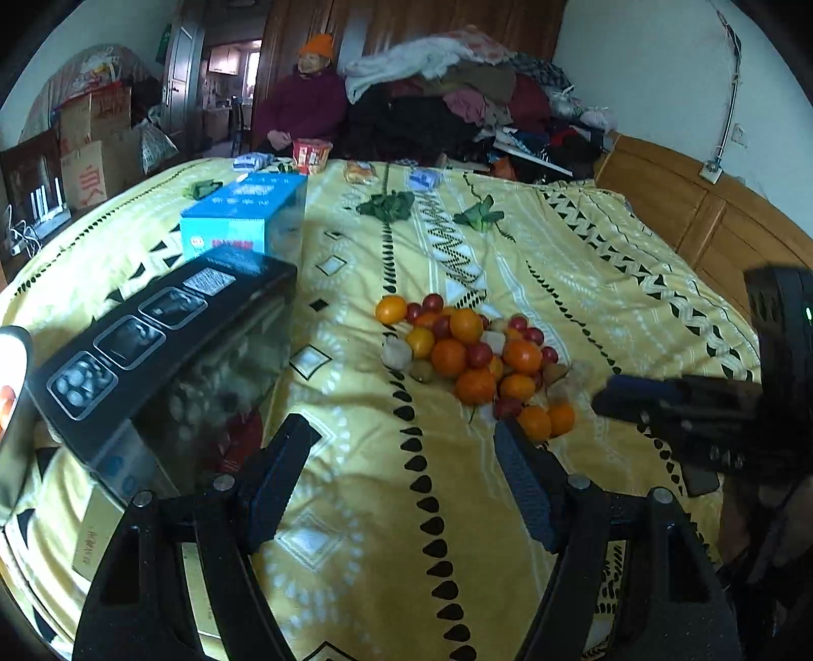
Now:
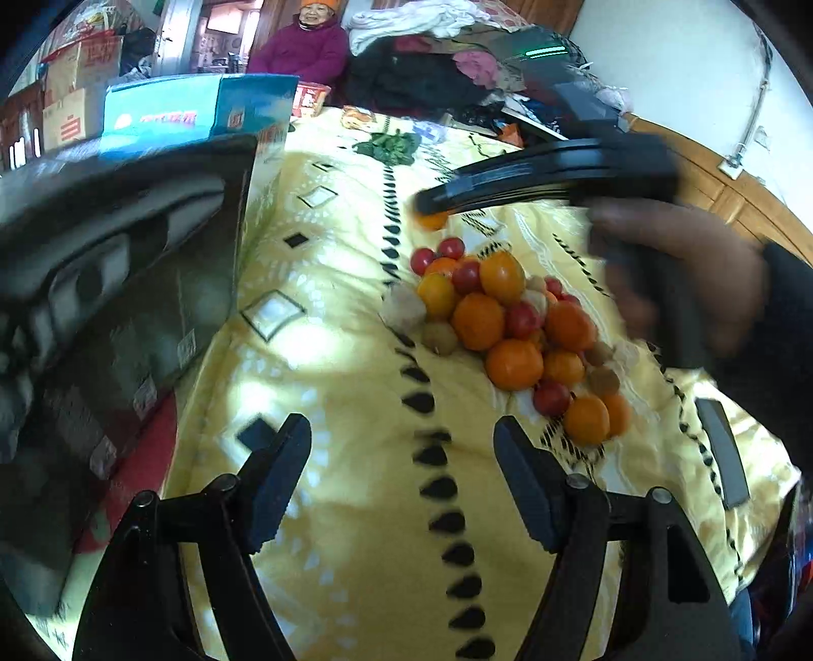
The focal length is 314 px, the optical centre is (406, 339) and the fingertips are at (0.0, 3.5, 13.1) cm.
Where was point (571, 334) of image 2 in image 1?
[526, 362]
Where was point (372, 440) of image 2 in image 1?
[374, 436]
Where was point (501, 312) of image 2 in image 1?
[463, 351]
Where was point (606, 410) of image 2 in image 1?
[549, 416]
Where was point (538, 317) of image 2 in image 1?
[494, 352]
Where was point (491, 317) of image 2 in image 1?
[456, 355]
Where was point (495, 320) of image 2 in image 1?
[459, 357]
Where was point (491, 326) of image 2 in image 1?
[456, 361]
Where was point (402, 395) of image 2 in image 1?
[394, 410]
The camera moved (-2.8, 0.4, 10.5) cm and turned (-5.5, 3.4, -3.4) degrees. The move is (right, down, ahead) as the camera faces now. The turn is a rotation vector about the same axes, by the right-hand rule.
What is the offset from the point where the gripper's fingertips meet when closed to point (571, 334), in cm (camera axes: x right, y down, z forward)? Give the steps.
Same point in image 1: (526, 362)
Lens distortion: too large to triangulate
Depth ~ 22.7 cm
Right of the camera ~ 13.2 cm
Down from the camera ~ -0.4 cm
Offset = (right, down, depth) - fingertips = (13.2, -0.4, 22.7) - (0.0, 3.5, 13.1) = (13.2, -3.9, 9.6) cm
If I closed now, would that point be between the fingertips? no
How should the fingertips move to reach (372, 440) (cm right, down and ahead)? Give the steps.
Same point in image 1: (374, 436)
Lens distortion: small
Corrected for the turn = (374, 436) rotated by (5.5, -3.4, 3.4) degrees = (351, 402)
Parallax in y = 402 - 440 = -38 px
Pixels from centre = 402 - 339 = 63 px
Depth = (focal length * move down - pixels from centre * move ahead) / parallax = (314 * 0.4 - 63 * 10.5) / (-38) = (125.6 - 661.5) / (-38) = -535.9 / (-38) = 14.1 cm
Right of the camera ~ -1.6 cm
Down from the camera ~ 4.7 cm
Offset = (right, down, depth) - fingertips = (-1.6, 4.7, 14.1) - (0.0, 3.5, 13.1) = (-1.6, 1.2, 1.0) cm
If I closed now, would that point be between the fingertips? maybe
